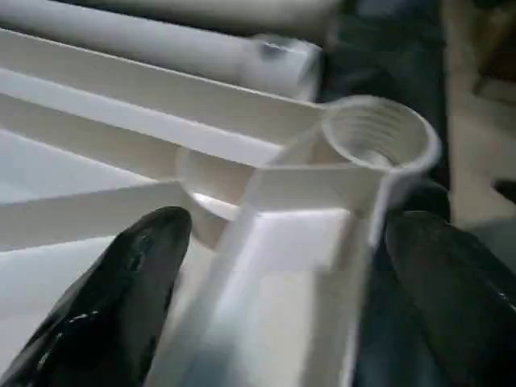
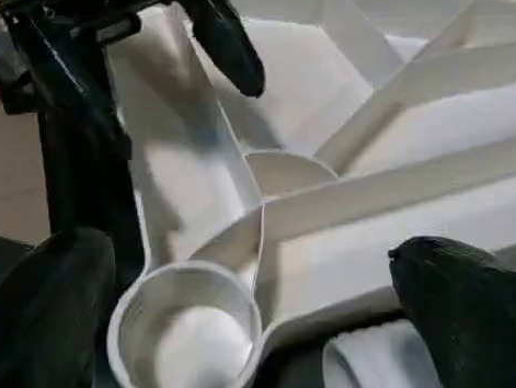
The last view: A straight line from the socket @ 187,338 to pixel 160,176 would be 8.7 centimetres long.
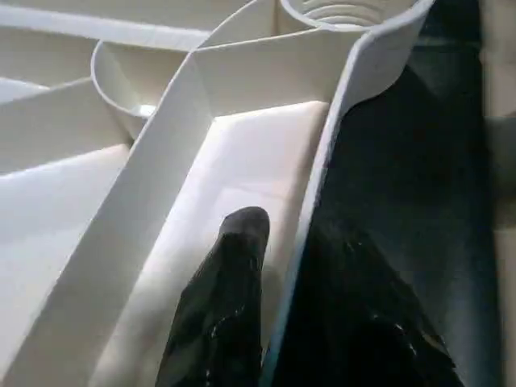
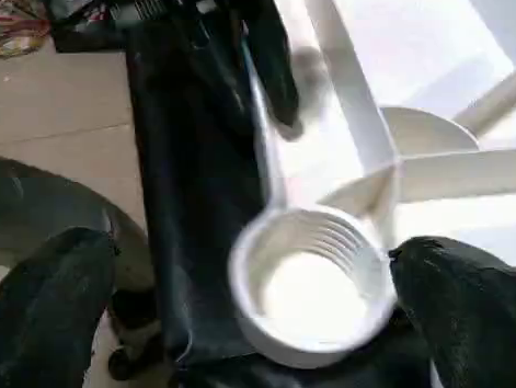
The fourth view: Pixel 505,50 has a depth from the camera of 25.8 centimetres.
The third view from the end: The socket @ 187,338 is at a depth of 15.9 centimetres.
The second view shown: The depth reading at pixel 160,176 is 21.4 centimetres.
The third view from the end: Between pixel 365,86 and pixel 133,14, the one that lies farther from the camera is pixel 365,86.
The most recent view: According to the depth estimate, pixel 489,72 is 24.5 centimetres from the camera.
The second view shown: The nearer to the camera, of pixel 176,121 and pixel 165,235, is pixel 165,235.
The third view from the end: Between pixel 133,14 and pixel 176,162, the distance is 8.0 centimetres.
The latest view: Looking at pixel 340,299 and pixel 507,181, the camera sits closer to pixel 340,299.
